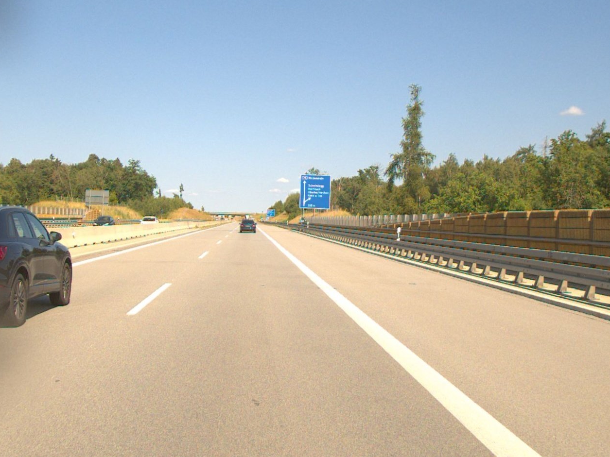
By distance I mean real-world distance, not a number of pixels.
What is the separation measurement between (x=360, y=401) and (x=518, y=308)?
26.2 feet

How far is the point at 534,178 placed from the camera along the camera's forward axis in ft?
255

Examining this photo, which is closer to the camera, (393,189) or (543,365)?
(543,365)

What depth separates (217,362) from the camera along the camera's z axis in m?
8.30

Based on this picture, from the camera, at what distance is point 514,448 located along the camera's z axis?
539 centimetres

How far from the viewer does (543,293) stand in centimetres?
1617

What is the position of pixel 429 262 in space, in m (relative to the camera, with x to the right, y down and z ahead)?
(4.26, 1.09, 27.24)

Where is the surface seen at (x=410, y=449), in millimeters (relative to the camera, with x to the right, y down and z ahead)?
(705, 1409, 5310)

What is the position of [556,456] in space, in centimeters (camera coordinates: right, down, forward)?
(164, 142, 523)

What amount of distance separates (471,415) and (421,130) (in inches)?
2445

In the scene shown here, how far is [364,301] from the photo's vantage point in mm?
14710

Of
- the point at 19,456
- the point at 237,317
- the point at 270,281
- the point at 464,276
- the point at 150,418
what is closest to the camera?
the point at 19,456

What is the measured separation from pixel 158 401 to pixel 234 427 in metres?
0.95

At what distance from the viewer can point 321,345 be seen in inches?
374

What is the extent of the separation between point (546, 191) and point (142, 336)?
69462mm

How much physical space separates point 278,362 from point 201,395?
164cm

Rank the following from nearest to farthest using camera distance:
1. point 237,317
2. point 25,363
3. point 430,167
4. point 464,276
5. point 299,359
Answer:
point 25,363, point 299,359, point 237,317, point 464,276, point 430,167

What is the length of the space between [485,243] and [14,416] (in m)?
22.0

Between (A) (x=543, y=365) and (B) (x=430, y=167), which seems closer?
(A) (x=543, y=365)

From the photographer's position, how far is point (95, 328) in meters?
10.5

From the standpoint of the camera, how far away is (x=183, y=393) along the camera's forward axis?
22.3ft

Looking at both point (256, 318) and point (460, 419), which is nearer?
point (460, 419)

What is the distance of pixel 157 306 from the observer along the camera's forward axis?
44.0 feet
